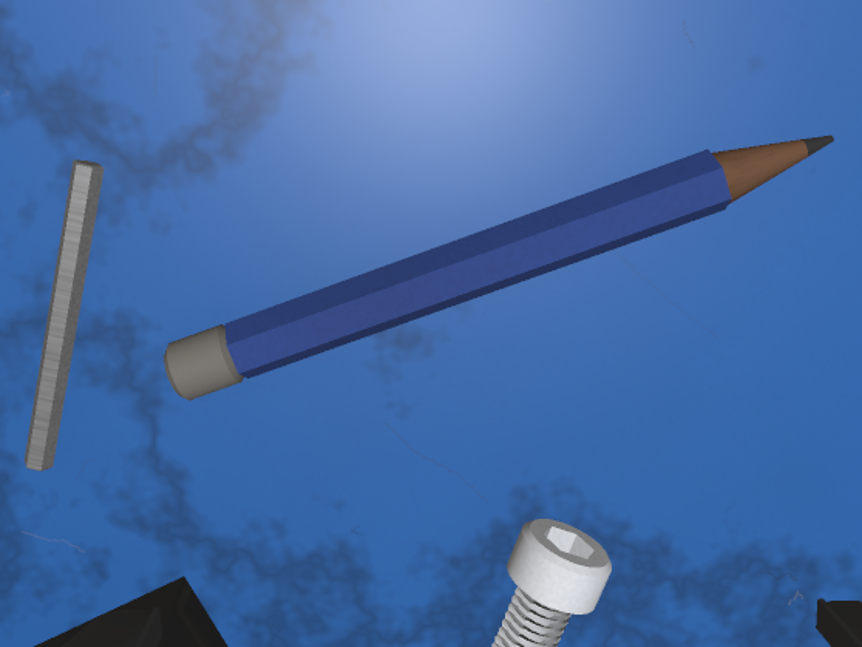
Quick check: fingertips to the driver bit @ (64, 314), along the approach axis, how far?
2.7 centimetres
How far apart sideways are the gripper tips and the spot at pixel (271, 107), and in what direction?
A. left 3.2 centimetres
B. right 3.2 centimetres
A.
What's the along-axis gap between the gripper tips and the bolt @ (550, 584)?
2.0 centimetres
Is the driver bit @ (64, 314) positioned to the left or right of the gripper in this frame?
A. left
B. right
A.
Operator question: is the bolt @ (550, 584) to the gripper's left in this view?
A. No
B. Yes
A.
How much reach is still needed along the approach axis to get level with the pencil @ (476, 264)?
2.3 centimetres
